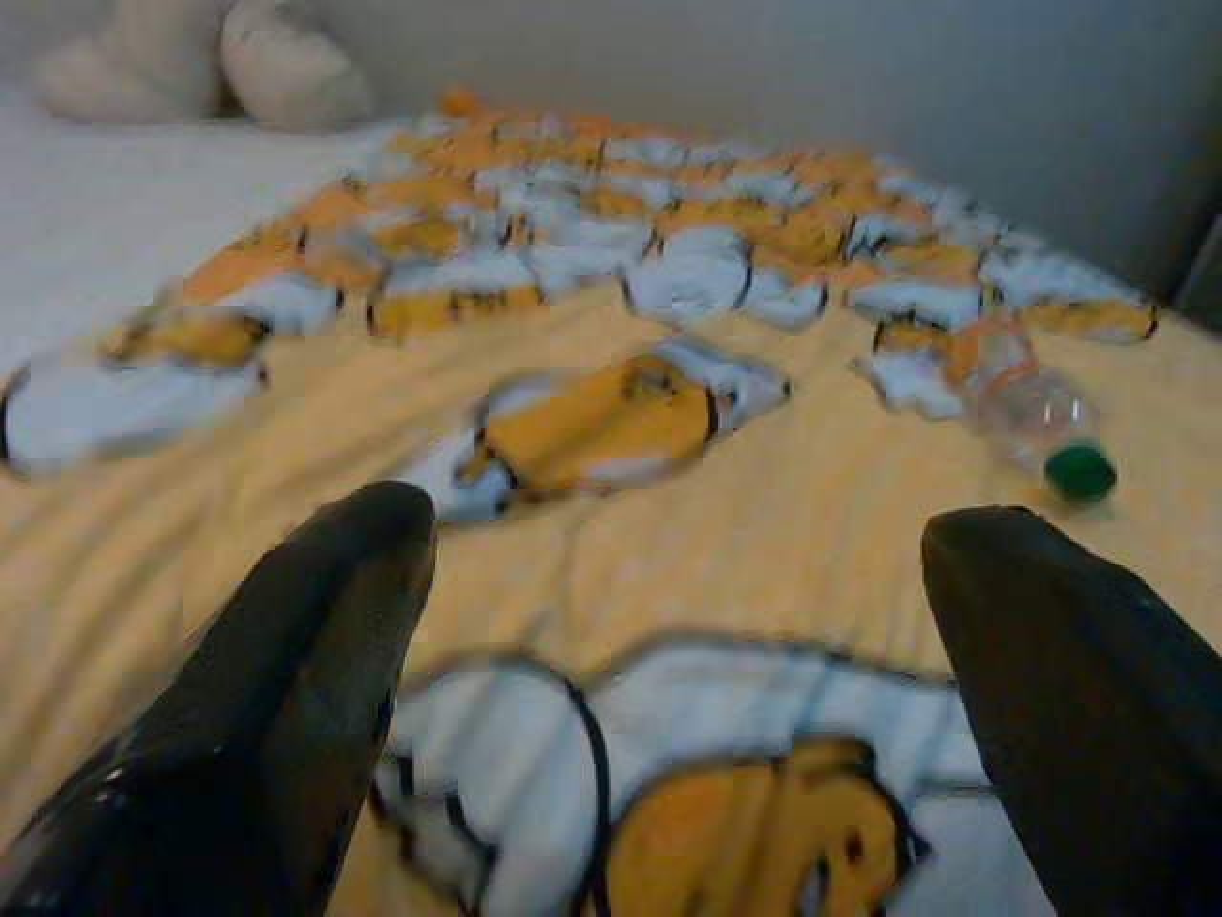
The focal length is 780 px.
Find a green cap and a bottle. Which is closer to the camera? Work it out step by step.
Green cap: pixel (1079, 472), depth ≈ 38.9 cm
Bottle: pixel (1028, 405), depth ≈ 44.0 cm
Compare the depths: 38.9 < 44.0
Closer to the camera: green cap
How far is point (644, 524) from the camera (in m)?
0.377
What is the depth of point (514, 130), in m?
1.222
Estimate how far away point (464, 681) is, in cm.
31.3
